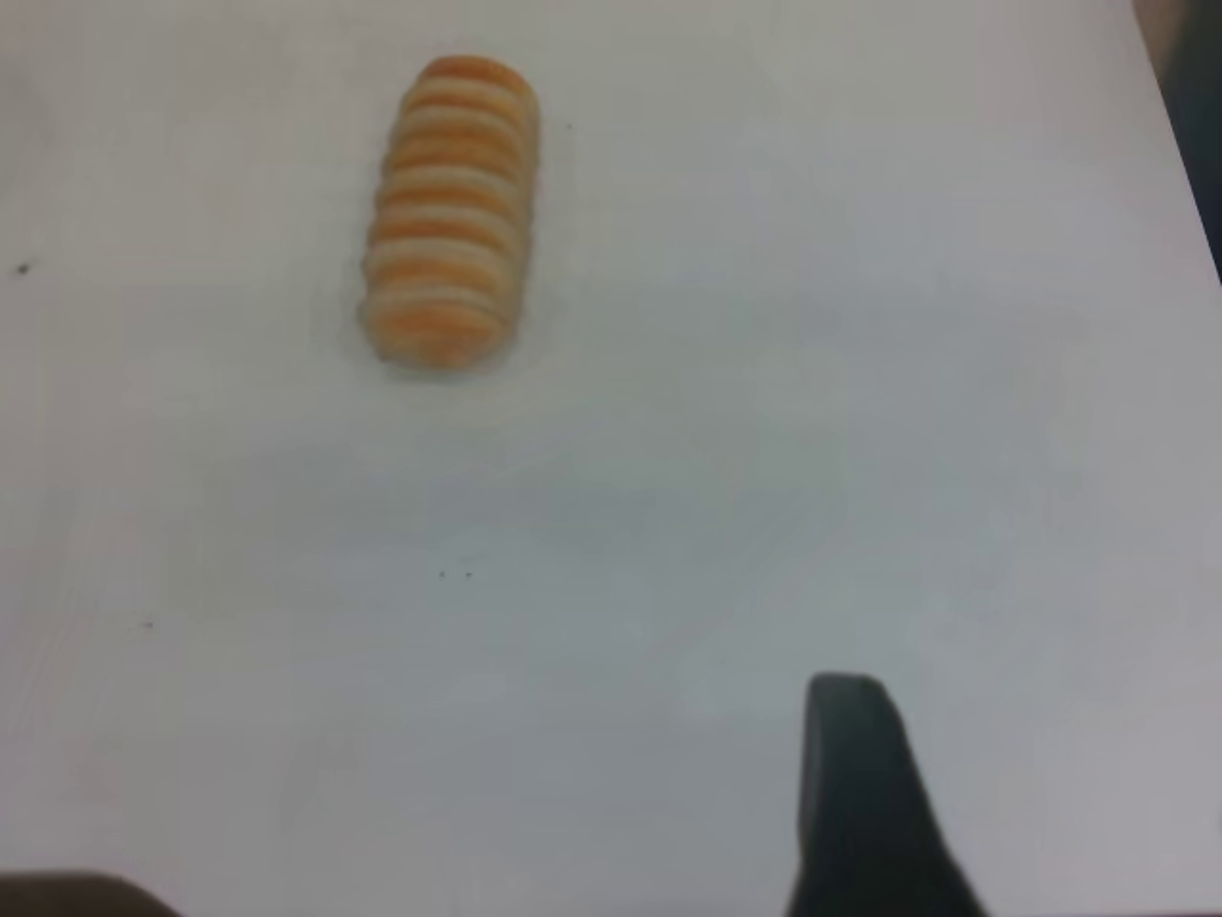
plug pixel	Not found.
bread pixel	(449, 213)
